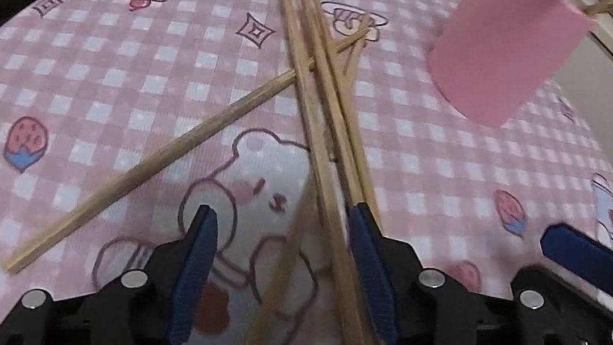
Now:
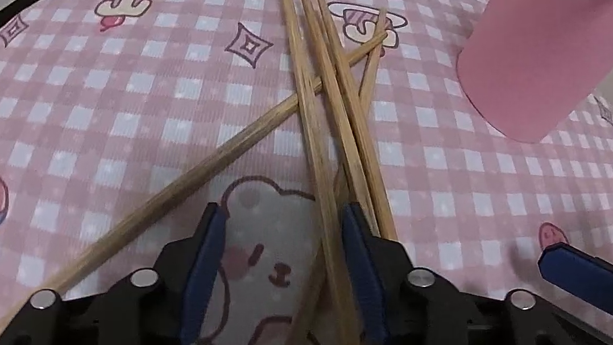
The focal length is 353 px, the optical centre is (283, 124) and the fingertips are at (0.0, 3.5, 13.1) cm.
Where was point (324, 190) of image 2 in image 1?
[315, 142]
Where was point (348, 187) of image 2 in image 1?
[334, 142]
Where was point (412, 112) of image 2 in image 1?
[387, 91]
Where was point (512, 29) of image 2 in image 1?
[472, 28]
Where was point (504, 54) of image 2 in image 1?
[466, 49]
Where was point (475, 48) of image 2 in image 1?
[443, 45]
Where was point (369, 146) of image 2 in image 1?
[351, 114]
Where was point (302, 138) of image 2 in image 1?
[298, 102]
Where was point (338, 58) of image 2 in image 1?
[328, 46]
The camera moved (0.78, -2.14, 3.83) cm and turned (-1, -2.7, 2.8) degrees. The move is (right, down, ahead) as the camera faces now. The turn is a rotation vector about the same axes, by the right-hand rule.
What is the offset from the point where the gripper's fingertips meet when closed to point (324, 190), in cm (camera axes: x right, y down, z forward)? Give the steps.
In image 1: (315, 142)
Lens distortion: small
With the camera's turn undone = (315, 142) rotated by (1, 2.7, -2.8) degrees = (333, 134)
Disparity in y = 134 - 190 = -56 px
Pixels from centre = 134 - 124 = 10 px
Depth = (focal length × move down - pixels from centre × move ahead) / disparity = (353 × (-2.14) - 10 × 3.83) / (-56) = (-755.42 - 38.3) / (-56) = -793.72 / (-56) = 14.2 cm
Right of the camera = (x - centre x) × depth / focal length = (324 - 283) × 14.2 / 353 = 1.6 cm
Down from the camera = (y - centre y) × depth / focal length = (190 - 124) × 14.2 / 353 = 2.7 cm
From the fingertips = (right, down, depth) - fingertips = (1.6, 2.7, 14.2) - (0.0, 3.5, 13.1) = (1.6, -0.8, 1.1) cm
Would closing now pinch that exact spot? maybe
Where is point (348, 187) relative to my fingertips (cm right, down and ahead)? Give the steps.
In image 1: (334, 142)
Lens distortion: small
With the camera's turn undone = (334, 142) rotated by (1, 2.7, -2.8) degrees = (352, 133)
Disparity in y = 133 - 187 = -54 px
Pixels from centre = 133 - 124 = 9 px
Depth = (focal length × move down - pixels from centre × move ahead) / disparity = (353 × (-2.14) - 9 × 3.83) / (-54) = (-755.42 - 34.47) / (-54) = -789.89 / (-54) = 14.6 cm
Right of the camera = (x - centre x) × depth / focal length = (348 - 283) × 14.6 / 353 = 2.7 cm
Down from the camera = (y - centre y) × depth / focal length = (187 - 124) × 14.6 / 353 = 2.6 cm
From the fingertips = (right, down, depth) - fingertips = (2.7, 2.6, 14.6) - (0.0, 3.5, 13.1) = (2.7, -0.9, 1.5) cm
Would closing now pinch that exact spot? no
